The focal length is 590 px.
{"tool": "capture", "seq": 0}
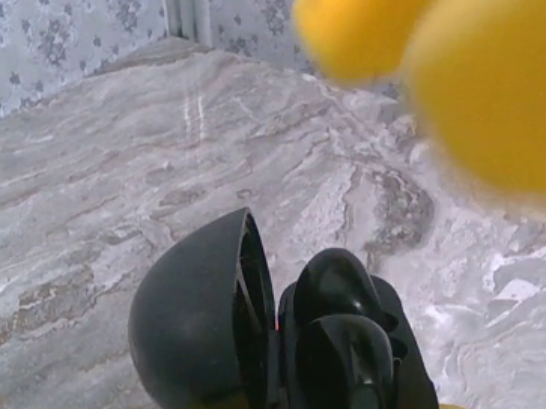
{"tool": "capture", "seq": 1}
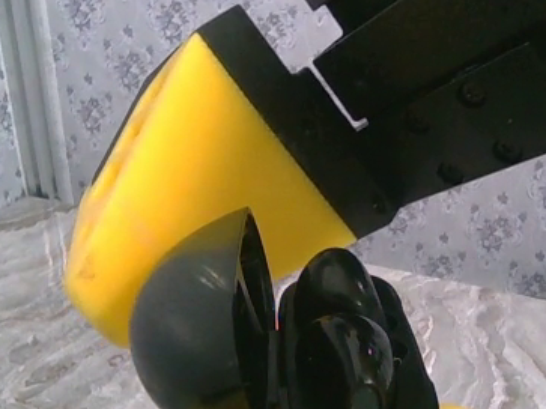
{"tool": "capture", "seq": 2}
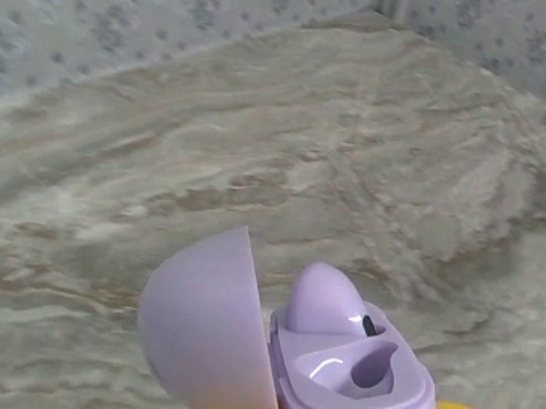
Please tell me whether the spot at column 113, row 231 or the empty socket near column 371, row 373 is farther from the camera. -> the spot at column 113, row 231
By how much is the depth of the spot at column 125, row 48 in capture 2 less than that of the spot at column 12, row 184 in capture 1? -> 16.0 centimeters
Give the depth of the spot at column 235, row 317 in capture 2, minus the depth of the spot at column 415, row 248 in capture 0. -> -38.1 centimeters
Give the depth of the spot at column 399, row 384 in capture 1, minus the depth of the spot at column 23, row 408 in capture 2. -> -26.0 centimeters
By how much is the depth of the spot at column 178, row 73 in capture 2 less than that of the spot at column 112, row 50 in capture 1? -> 10.8 centimeters
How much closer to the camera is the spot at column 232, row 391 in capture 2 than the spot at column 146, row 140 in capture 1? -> 4.1 centimeters
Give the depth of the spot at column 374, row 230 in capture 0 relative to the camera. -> 46.9 centimeters
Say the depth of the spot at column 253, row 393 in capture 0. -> 6.9 centimeters
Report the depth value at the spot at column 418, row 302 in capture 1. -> 60.4 centimeters
